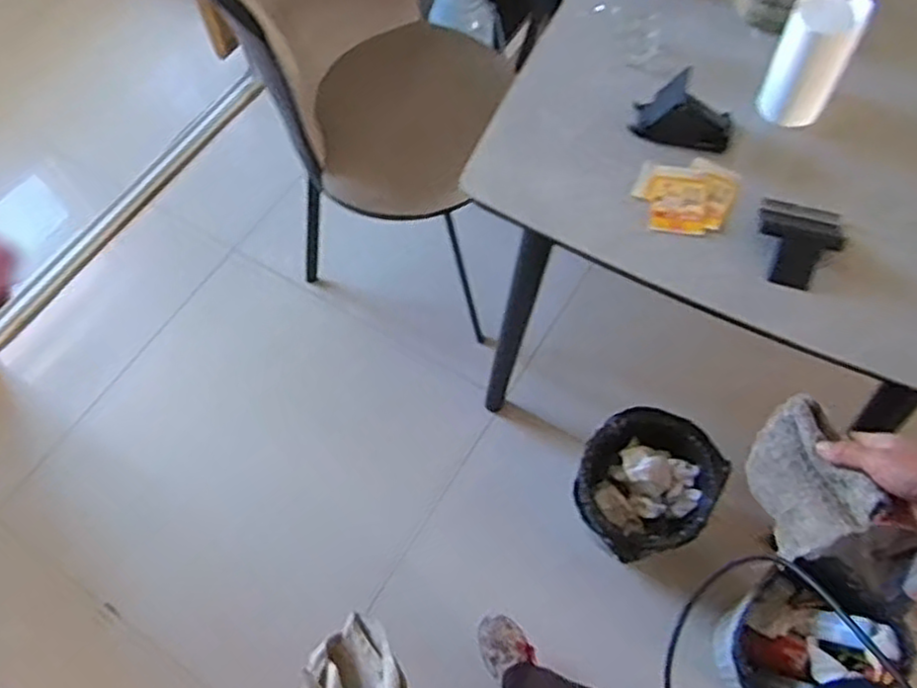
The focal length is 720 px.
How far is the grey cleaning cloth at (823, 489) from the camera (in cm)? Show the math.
Edges: (776, 408), (865, 530)
Actual size ≈ 13.6 cm
Apparent size = √((865 - 776)² + (530 - 408)²) = 151 px
Depth = focal length × actual size / apparent size = 720 × 13.6 / 151 = 64.8 cm
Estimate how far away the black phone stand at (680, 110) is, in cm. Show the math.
Edges: (628, 126), (732, 126)
Actual size ≈ 14.1 cm
Apparent size = 732 - 628 = 104 px
Depth = focal length × actual size / apparent size = 720 × 14.1 / 104 = 97.6 cm
